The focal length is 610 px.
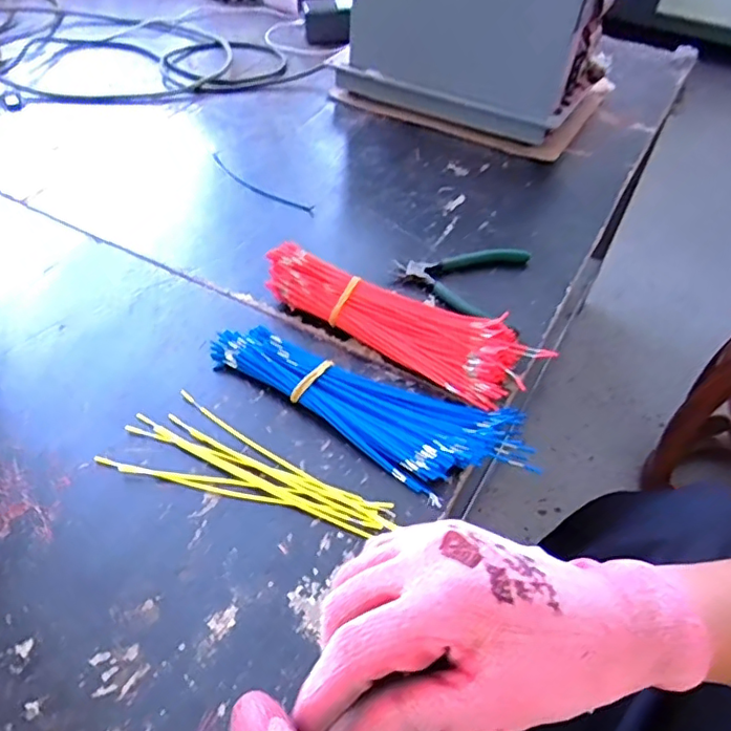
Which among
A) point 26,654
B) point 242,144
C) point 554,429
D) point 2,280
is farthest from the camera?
point 554,429

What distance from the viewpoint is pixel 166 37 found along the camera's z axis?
3.422 feet

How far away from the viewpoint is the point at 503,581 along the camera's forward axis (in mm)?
201

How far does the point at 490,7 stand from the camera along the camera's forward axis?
769 mm

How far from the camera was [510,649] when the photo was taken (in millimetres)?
193

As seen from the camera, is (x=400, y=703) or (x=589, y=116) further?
(x=589, y=116)

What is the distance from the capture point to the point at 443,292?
2.056 ft

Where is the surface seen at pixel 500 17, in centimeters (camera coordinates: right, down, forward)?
(15.6, -40.3, 77.0)

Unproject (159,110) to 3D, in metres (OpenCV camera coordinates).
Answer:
(-0.295, -0.359, 0.893)

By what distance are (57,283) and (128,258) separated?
7.6 cm

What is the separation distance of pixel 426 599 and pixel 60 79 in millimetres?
996

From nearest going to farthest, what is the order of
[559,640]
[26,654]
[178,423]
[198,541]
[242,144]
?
[559,640]
[26,654]
[198,541]
[178,423]
[242,144]

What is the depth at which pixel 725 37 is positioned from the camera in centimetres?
219.0

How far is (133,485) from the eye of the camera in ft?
1.50

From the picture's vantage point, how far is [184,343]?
56.7 centimetres

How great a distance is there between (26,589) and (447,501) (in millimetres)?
310

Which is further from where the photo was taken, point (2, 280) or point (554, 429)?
point (554, 429)

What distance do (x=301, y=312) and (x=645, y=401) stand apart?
3.173ft

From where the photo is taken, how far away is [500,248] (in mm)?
684

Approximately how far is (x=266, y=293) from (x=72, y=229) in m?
0.24

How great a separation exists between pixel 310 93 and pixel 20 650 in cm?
83.7

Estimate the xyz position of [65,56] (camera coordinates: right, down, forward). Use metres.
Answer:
(-0.473, -0.480, 0.982)

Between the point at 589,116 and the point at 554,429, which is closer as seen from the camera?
the point at 589,116
